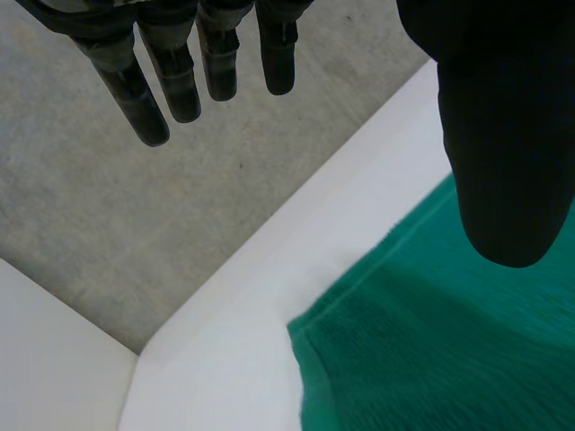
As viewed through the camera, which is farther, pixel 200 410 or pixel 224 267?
pixel 224 267

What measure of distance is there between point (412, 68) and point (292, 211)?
0.352 metres

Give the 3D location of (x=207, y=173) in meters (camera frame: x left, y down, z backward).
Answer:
(0.135, -0.075, -0.588)

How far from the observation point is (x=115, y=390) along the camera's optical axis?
49.0 cm

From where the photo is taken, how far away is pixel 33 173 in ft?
1.723

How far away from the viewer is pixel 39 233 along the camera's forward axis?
54.2 cm

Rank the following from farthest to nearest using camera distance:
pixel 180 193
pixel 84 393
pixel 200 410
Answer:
pixel 180 193 → pixel 84 393 → pixel 200 410

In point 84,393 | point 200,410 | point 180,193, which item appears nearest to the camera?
point 200,410

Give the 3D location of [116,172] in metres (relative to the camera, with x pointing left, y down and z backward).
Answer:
(0.271, -0.072, -0.553)

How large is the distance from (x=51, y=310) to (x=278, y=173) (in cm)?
41.0

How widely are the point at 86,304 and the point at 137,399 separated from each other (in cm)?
20.2

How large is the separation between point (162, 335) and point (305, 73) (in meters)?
0.500

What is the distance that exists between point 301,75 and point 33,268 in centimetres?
53.2

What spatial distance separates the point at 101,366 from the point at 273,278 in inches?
11.76

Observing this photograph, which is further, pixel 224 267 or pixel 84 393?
pixel 224 267

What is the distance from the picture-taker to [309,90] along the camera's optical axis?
0.604m

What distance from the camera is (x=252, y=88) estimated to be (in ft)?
1.904

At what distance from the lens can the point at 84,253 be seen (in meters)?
0.564

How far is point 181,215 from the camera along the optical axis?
1.937ft

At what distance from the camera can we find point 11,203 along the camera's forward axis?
0.525 metres

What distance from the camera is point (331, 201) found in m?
0.486

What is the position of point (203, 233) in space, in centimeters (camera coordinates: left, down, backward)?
(14.5, 2.5, -60.5)
